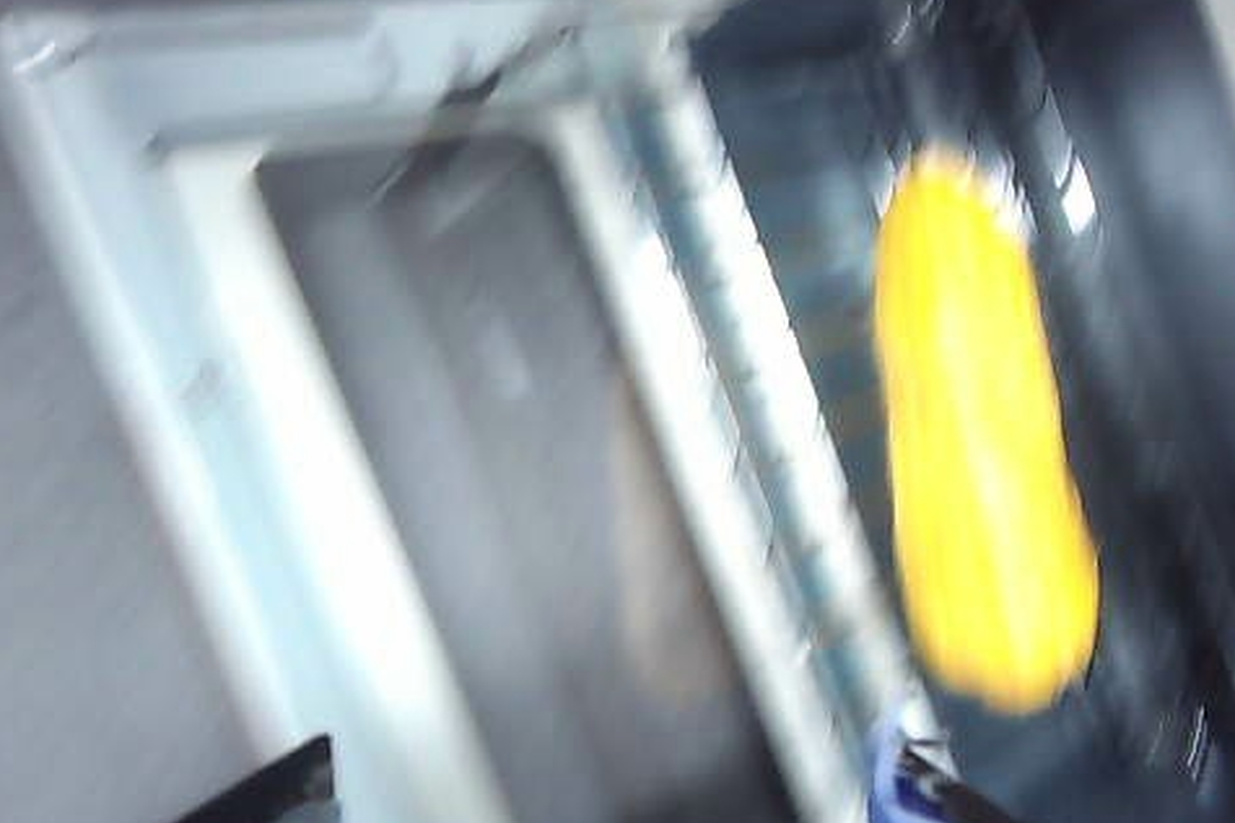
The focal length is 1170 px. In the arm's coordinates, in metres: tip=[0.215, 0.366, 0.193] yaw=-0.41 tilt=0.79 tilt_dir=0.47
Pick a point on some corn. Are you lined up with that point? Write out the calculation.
Corn: at (995, 551)
Spot straight below the gripper: (205, 770)
Error right in the image ~ 0.152 m
Error up in the image ~ 0.054 m
Image right, in the arm's axes = (cos(yaw), sin(yaw)) = (cos(-0.41), sin(-0.41)) = (0.917, -0.399)
Image up, in the arm's axes = (-sin(yaw), cos(yaw)) = (0.399, 0.917)
Move = error right * image right + error up * image up = 0.152 * (0.917, -0.399) + 0.054 * (0.399, 0.917) = (0.161, -0.011) m
Target = tip + move = (0.215, 0.366) + (0.161, -0.011) = (0.376, 0.355) m
Length of the move = sqrt(0.161**2 + (-0.011)**2) = 0.161 m
Lined up (within 0.02 m)? 0.161 >= 0.02, so no
